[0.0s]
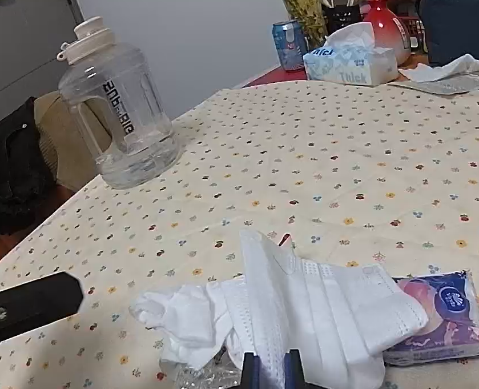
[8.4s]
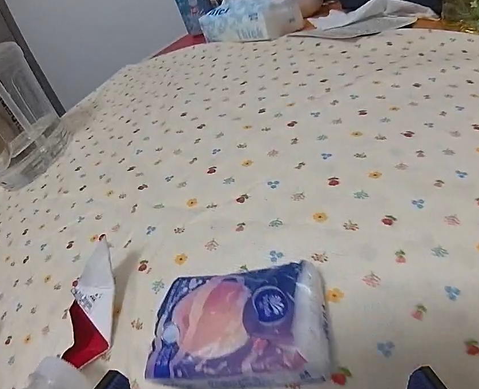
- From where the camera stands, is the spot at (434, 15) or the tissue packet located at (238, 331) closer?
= tissue packet located at (238, 331)
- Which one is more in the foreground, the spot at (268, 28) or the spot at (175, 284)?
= spot at (175, 284)
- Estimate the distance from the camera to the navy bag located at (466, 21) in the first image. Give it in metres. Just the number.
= 0.459
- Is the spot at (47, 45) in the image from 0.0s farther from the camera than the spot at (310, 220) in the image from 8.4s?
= yes
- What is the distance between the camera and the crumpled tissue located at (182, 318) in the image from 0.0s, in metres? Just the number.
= 0.155
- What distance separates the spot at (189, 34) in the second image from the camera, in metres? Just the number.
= 0.683
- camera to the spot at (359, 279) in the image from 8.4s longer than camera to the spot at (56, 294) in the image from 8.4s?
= no
